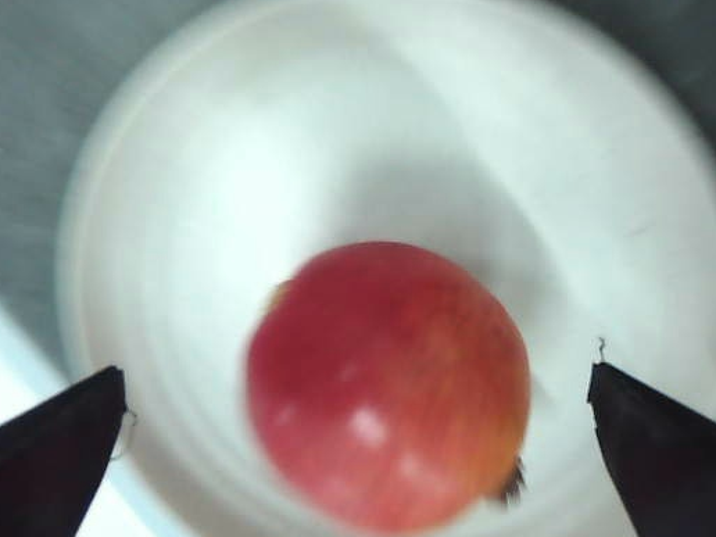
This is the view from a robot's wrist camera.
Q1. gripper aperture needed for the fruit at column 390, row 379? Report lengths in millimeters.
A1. Roughly 69 millimeters.

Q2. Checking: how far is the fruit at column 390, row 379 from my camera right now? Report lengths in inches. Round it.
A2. Roughly 5 inches.

